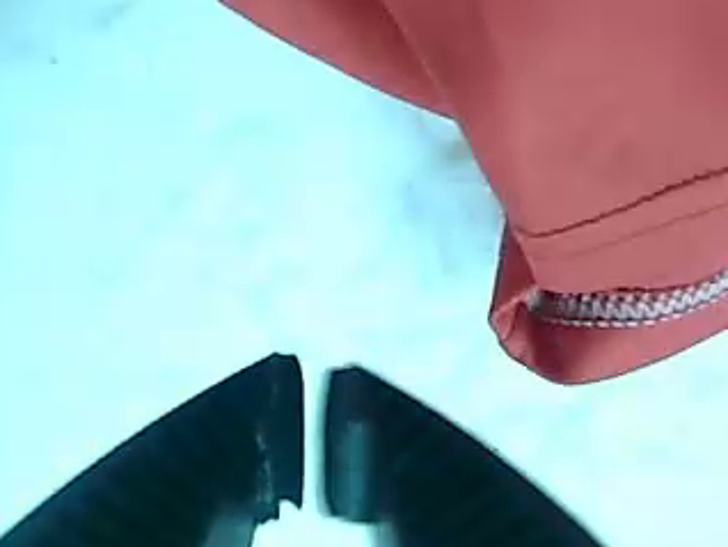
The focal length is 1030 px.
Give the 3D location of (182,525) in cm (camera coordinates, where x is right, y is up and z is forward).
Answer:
(-1.8, -2.5, 10.4)

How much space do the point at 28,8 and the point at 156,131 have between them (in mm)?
31

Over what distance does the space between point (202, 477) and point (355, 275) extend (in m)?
0.10

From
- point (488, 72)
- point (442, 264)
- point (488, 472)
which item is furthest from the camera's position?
point (442, 264)

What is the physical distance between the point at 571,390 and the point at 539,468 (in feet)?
0.07

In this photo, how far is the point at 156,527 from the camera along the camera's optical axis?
10.3 cm

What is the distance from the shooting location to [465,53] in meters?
0.16

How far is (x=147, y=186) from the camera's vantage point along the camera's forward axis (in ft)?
0.64

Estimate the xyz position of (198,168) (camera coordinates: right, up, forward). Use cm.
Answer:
(-3.1, 2.0, 19.5)

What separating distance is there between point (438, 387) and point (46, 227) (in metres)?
0.09

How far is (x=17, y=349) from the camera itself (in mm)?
212

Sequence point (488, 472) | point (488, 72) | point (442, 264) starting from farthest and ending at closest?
point (442, 264) > point (488, 72) > point (488, 472)

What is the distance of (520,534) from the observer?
0.10 meters

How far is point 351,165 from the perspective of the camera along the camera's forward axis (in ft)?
0.64

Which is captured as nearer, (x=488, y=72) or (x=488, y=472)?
(x=488, y=472)

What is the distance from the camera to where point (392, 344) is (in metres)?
0.21

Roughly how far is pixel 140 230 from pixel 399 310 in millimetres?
54

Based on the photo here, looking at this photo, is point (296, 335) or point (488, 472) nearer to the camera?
point (488, 472)

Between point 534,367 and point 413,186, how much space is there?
4.1 cm

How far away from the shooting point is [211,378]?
215 mm

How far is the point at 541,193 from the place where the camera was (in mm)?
169

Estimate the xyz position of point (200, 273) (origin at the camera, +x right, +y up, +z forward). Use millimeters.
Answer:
(-32, 0, 205)
